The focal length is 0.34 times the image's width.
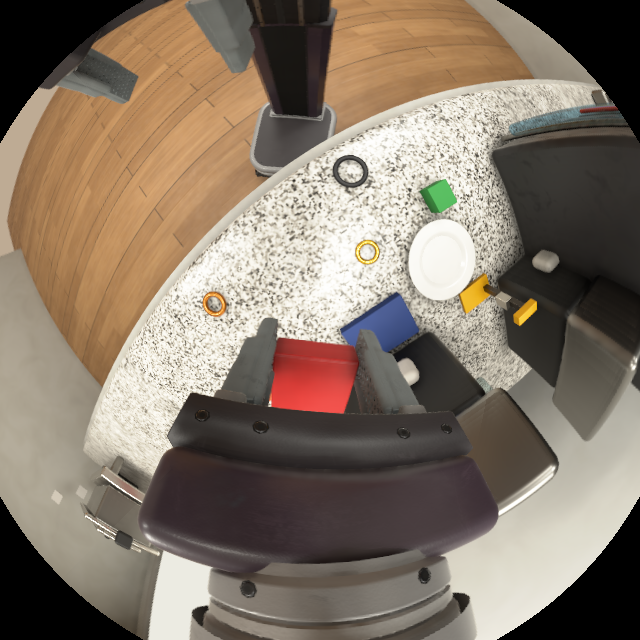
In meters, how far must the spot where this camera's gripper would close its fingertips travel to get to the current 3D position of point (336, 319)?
0.293

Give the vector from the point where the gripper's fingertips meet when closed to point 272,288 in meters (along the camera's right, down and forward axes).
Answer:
(-0.088, -0.075, 0.258)

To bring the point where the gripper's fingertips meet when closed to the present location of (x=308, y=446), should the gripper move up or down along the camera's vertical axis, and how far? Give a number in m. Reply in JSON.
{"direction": "down", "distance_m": 0.019}

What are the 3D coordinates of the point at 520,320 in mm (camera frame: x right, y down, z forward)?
(364, 1, 283)

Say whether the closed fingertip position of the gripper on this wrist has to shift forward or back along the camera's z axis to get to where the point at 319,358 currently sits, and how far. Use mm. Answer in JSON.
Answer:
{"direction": "back", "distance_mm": 19}

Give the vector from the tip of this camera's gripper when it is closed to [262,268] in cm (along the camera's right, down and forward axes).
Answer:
(-10.5, -11.1, 24.0)

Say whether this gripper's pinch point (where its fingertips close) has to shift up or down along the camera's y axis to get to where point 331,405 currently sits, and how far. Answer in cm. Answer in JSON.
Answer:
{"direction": "down", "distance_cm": 4.7}

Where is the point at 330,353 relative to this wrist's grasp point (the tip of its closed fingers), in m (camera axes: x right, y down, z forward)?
(0.009, 0.007, -0.013)

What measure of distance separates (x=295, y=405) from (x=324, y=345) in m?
0.049

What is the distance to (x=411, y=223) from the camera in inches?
14.34

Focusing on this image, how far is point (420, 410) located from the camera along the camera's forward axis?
8.0cm

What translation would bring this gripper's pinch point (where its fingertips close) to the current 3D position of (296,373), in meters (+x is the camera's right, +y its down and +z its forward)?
(-0.013, 0.019, -0.016)

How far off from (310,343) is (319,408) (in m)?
0.049

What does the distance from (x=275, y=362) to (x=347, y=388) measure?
0.052 meters

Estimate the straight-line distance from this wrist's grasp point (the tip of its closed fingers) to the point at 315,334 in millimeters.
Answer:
303

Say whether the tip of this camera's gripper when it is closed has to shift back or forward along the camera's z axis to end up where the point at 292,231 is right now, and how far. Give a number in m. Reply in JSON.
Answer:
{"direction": "forward", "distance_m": 0.214}

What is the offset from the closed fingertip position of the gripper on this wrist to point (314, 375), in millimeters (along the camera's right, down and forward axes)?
(-1, 21, -15)

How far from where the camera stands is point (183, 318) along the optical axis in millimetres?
428

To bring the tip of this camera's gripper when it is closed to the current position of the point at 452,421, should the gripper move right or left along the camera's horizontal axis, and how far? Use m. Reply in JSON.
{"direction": "right", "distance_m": 0.050}

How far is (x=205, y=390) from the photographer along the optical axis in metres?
0.518
